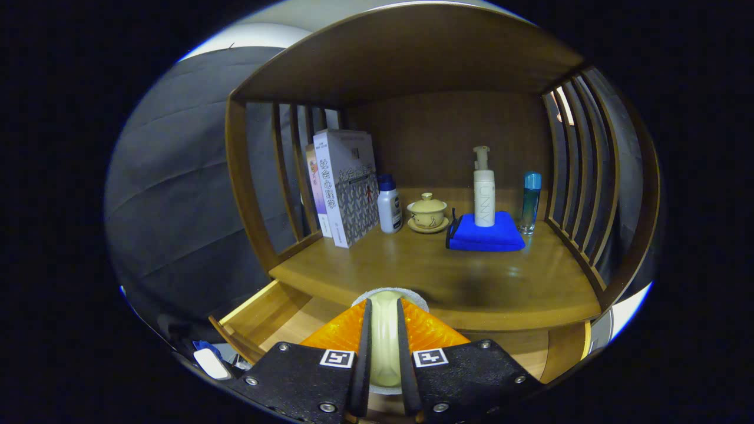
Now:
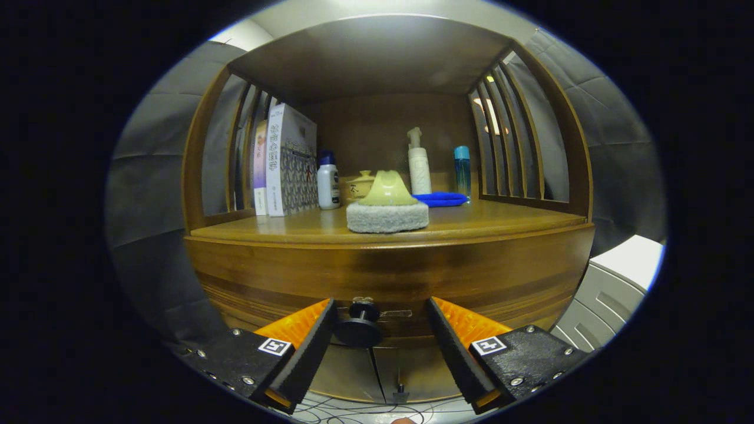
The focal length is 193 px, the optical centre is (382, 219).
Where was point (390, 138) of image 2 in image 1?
[455, 145]
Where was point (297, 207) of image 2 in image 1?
[361, 233]
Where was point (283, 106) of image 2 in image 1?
[325, 135]
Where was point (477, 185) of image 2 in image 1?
[545, 204]
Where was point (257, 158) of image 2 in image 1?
[313, 184]
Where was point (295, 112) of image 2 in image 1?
[342, 134]
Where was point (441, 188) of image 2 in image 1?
[507, 207]
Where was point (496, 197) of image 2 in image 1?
[559, 232]
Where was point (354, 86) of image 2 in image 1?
[404, 85]
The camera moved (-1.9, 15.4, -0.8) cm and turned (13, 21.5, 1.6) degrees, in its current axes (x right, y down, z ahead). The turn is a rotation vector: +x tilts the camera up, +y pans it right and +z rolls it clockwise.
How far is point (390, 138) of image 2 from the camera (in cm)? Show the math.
Same point in image 1: (455, 145)
Lens distortion: too large to triangulate
Depth ≈ 47.6 cm
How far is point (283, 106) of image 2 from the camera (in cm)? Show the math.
Same point in image 1: (325, 135)
Lens distortion: too large to triangulate
Depth ≈ 27.6 cm
